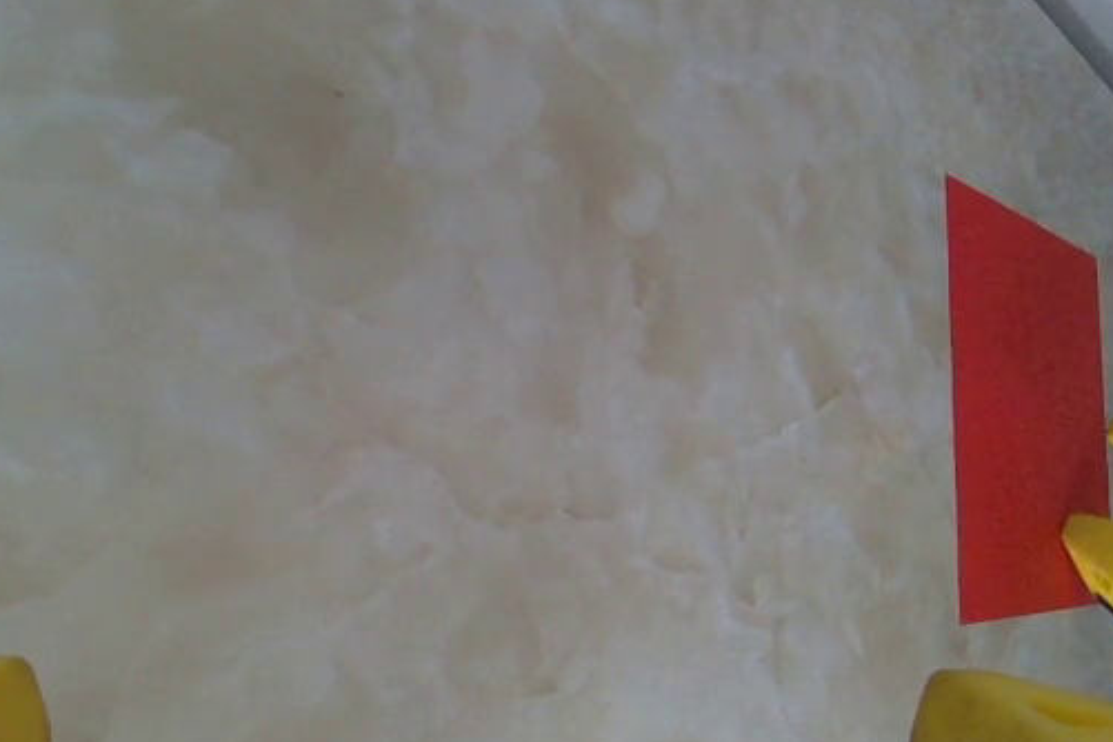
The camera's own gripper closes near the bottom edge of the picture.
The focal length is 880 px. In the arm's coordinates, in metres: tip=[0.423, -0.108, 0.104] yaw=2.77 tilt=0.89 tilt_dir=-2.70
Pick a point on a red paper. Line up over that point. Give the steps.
Red paper: at (1027, 349)
Spot straight below the gripper: (166, 625)
Error right in the picture ≈ 0.416 m
Error up in the picture ≈ 0.104 m
Picture right, in the arm's axes = (cos(yaw), sin(yaw)) = (cos(2.77), sin(2.77)) = (-0.932, 0.363)
Picture up, in the arm's axes = (-sin(yaw), cos(yaw)) = (-0.363, -0.932)
Move = error right × picture right + error up × picture up = 0.416 × (-0.932, 0.363) + 0.104 × (-0.363, -0.932) = (-0.425, 0.054) m
New position = tip + move = (0.423, -0.108) + (-0.425, 0.054) = (-0.002, -0.054) m
Distance to move = √((-0.425)² + 0.054²) = 0.428 m
Lined up already (within 0.02 m)? 0.428 ≥ 0.02, so no
